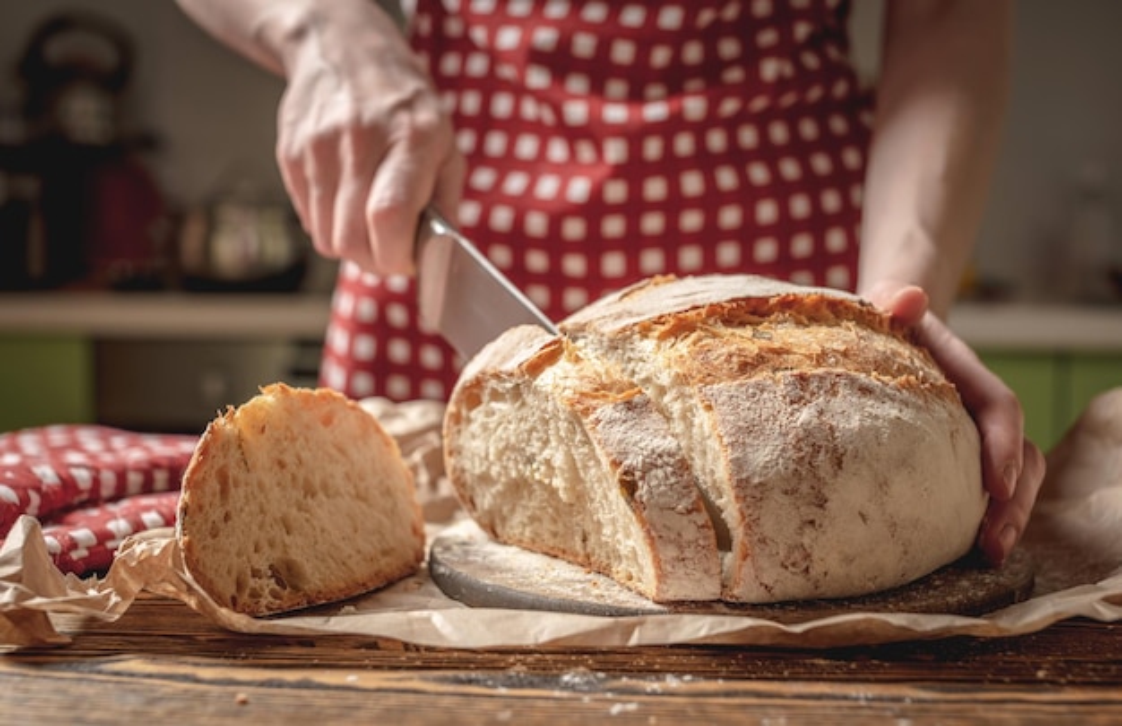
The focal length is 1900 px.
depth at the surface at (839,581): 82.3 centimetres
the surface at (927,126) distance from the surface at (839,581): 40.2 centimetres
depth at the wooden cutting board at pixel (601,594): 84.1 centimetres
